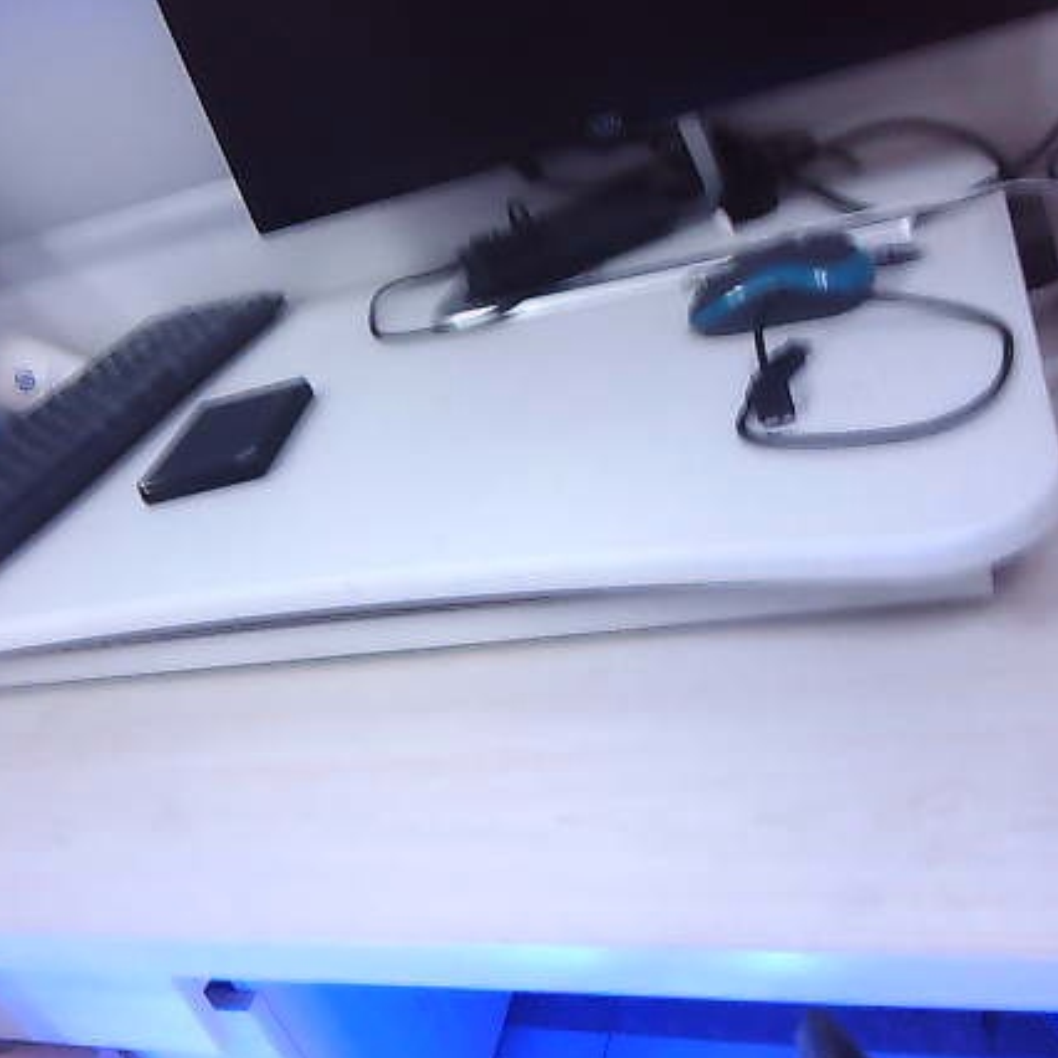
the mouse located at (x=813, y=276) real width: 3.9 centimeters
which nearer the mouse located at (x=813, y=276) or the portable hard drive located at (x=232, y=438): the mouse
